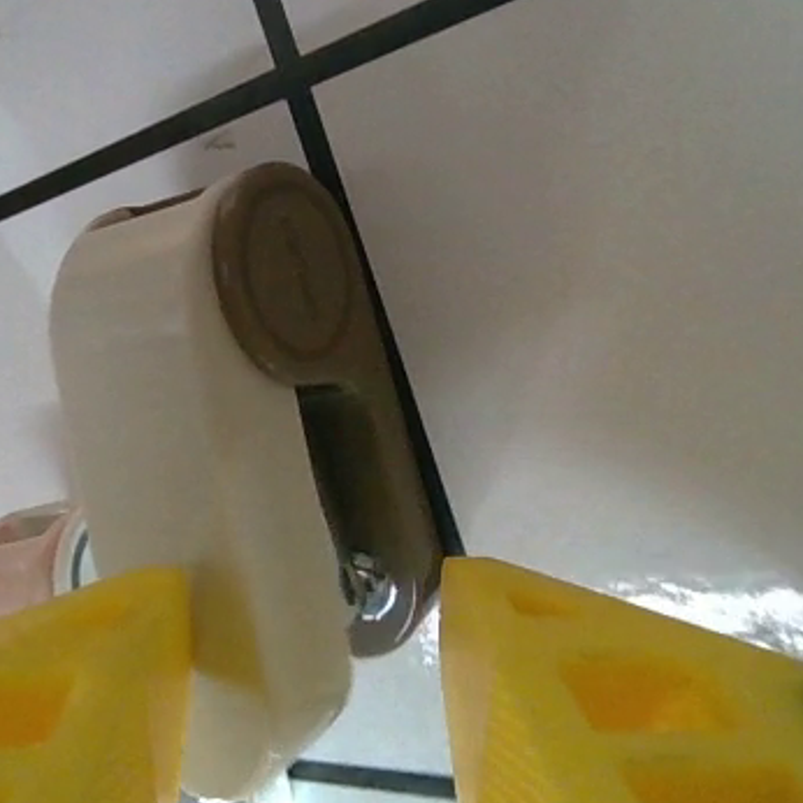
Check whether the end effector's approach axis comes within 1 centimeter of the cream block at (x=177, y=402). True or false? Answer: False.
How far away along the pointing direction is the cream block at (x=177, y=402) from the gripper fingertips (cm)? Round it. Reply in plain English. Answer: Ignoring sideways offset, the cream block at (x=177, y=402) is ahead of the fingertips along the gripper's pointing direction by 1 centimeter.
